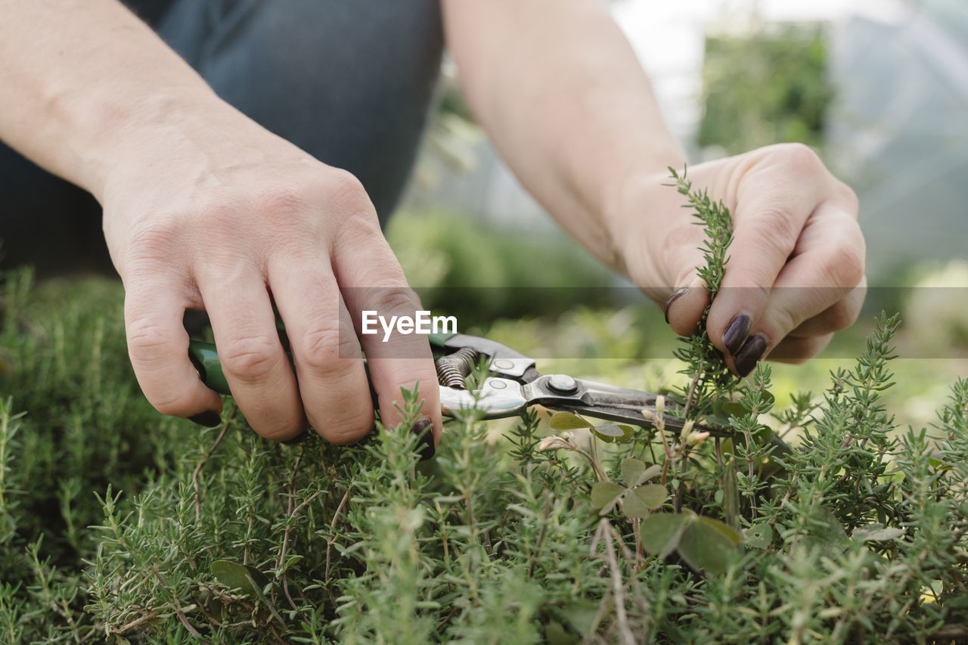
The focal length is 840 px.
Query: What does the pruning shears measure lengthwise, in cm? Answer in a sentence.
Result: The overall length of the pruning shears works out to 18.5 cm.
